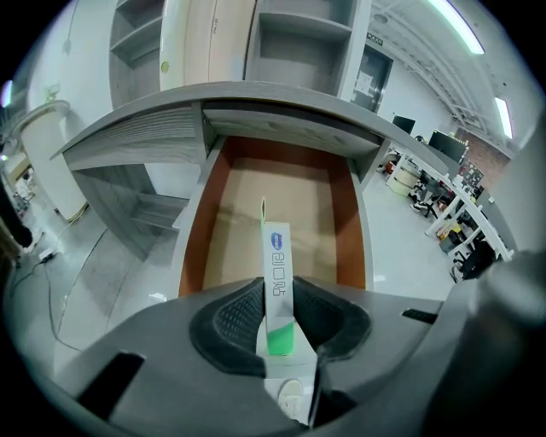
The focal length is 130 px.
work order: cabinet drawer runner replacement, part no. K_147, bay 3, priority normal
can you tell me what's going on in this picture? a gripper is holding a slim white and green box in front of an open, empty-looking drawer in a bright workspace.
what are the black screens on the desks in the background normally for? showing a computer's display
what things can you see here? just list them open drawer, slim white box, gripper, shelves, desks, monitors
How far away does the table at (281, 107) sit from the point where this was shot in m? Approximately 0.108 metres.
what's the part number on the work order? K_147
